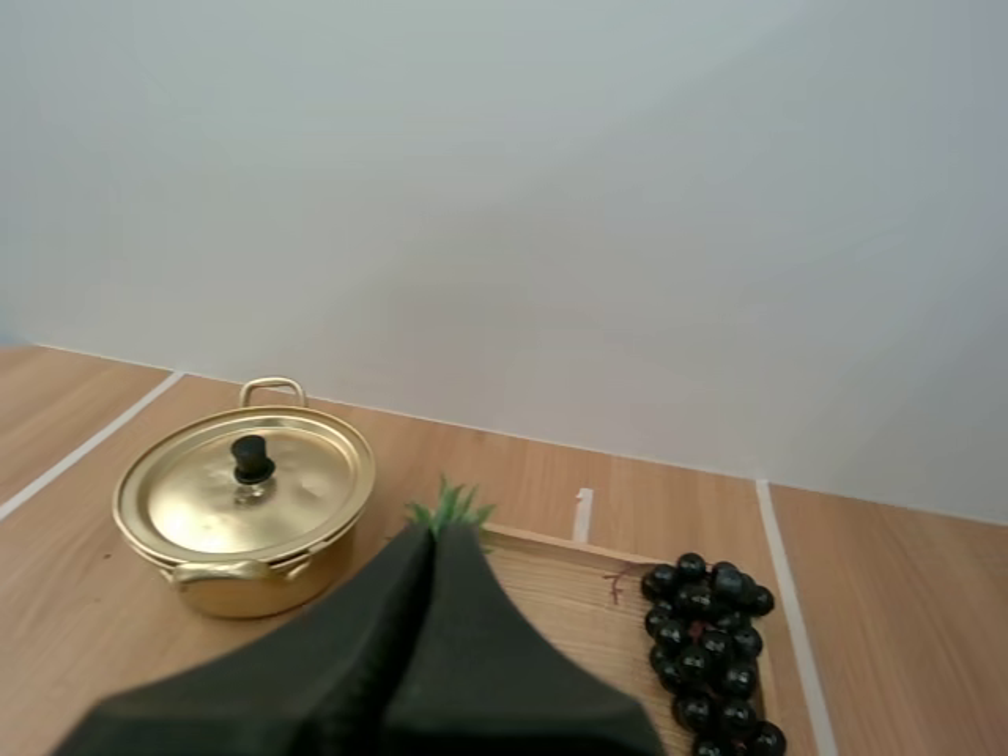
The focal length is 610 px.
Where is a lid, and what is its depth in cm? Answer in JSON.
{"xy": [263, 484], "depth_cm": 41.6}
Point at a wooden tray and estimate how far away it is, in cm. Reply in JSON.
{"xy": [558, 581], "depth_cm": 44.9}
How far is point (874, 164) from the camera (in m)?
0.42
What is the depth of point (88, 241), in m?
0.59
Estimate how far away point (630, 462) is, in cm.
59.3
